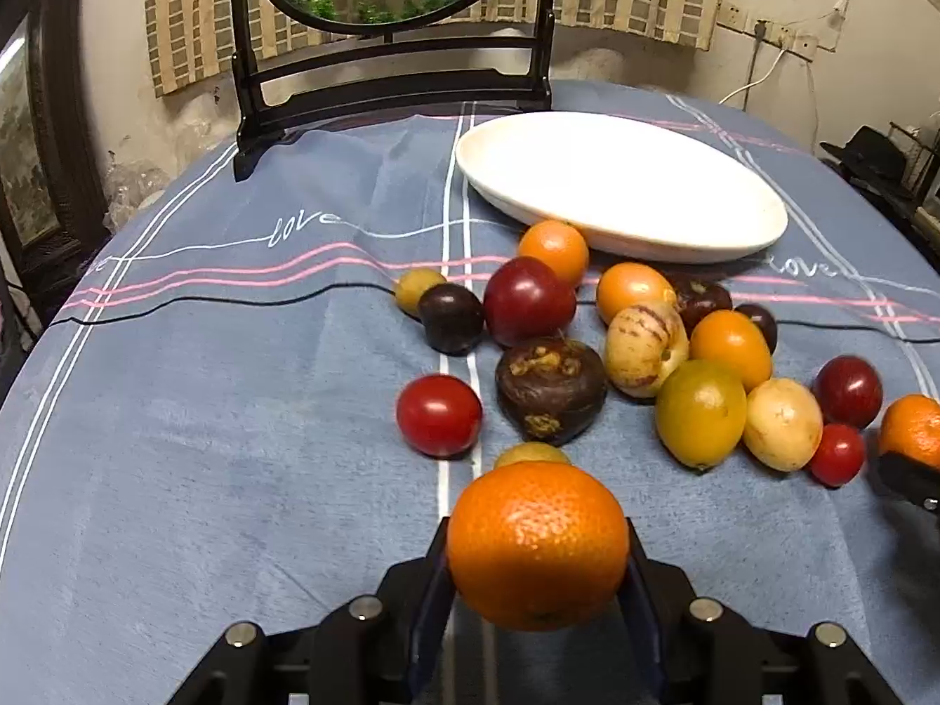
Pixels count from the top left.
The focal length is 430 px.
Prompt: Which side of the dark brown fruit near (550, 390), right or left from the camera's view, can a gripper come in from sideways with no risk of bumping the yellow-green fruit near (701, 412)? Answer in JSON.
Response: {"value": "left"}

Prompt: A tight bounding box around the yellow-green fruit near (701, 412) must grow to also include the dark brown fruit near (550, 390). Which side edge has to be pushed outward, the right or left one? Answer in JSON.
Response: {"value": "left"}

